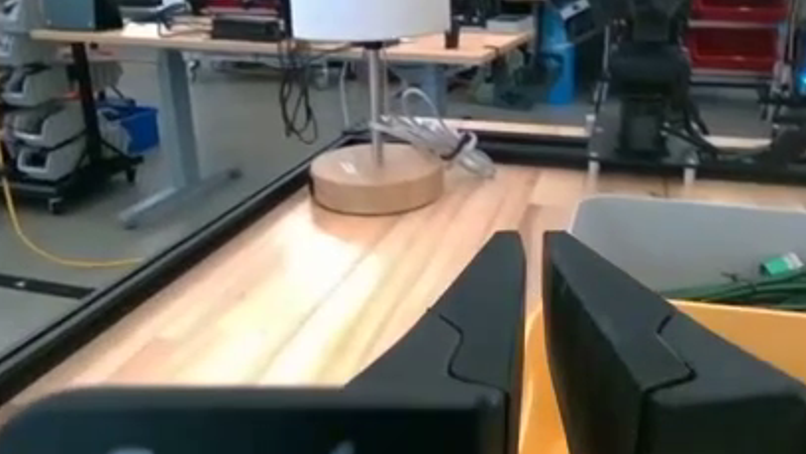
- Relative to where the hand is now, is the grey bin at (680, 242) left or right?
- right
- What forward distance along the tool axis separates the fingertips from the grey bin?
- roughly 311 mm
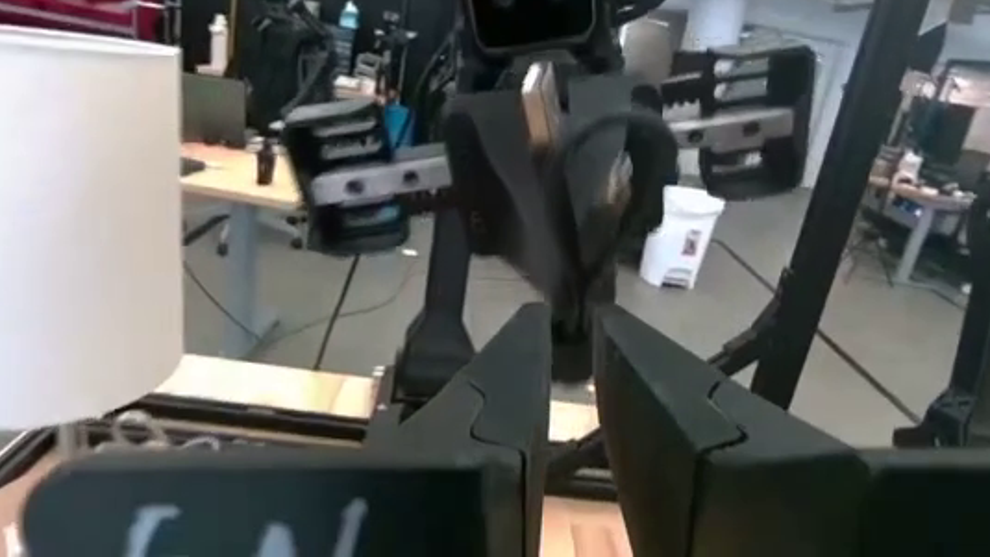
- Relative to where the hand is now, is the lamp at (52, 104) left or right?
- left
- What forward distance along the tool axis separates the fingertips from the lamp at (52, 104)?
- roughly 246 mm
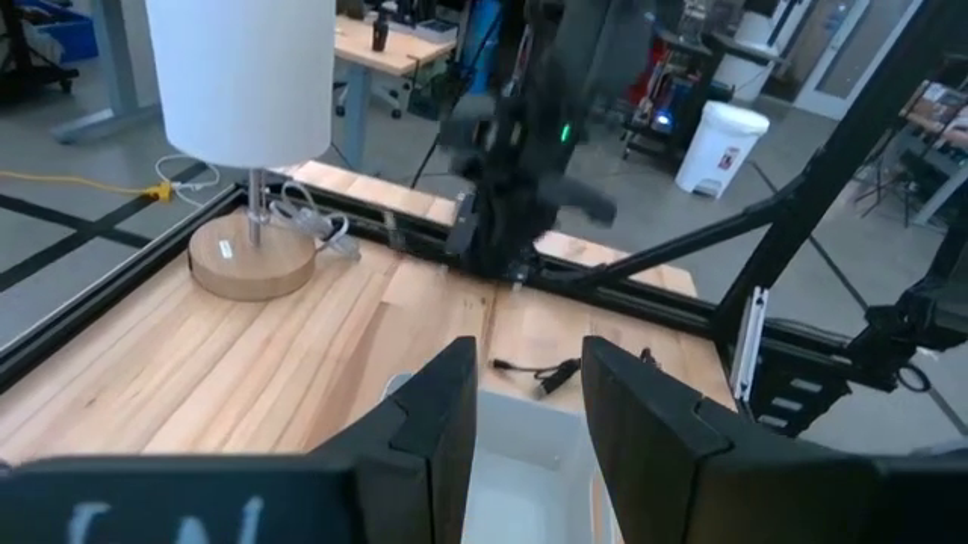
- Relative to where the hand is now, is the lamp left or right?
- left
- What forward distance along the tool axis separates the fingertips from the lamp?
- roughly 351 mm
